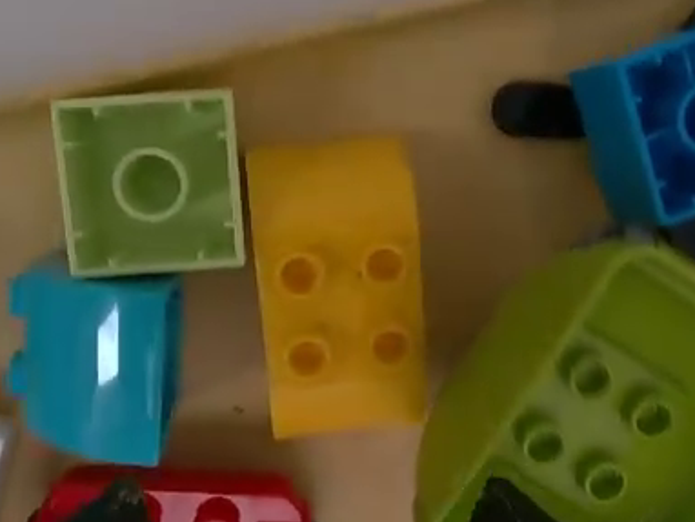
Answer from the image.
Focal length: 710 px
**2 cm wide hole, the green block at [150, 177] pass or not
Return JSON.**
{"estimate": false}

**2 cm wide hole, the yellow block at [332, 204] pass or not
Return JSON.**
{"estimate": false}

